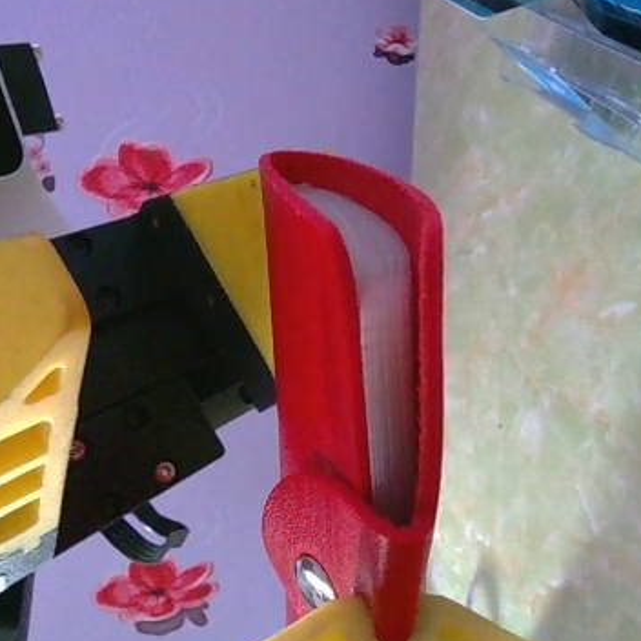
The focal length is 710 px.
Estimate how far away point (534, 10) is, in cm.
30.4
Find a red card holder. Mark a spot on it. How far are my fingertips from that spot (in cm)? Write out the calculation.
Where the fingertips would meet: at (393, 637), depth ≈ 9.3 cm
Red card holder: at (321, 514), depth ≈ 9.6 cm
Forward = object depth - fingertip depth = 9.6 - 9.3 = 0.3 cm
Right of the fingertips ≈ -1.0 cm
Down from the fingertips ≈ -1.6 cm
Total distance = sqrt(forward^2 + right^2 + down^2) = sqrt(0.3^2 + (-1.0)^2 + (-1.6)^2) = 1.9 cm
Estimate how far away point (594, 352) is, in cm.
38.9
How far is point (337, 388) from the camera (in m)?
0.085
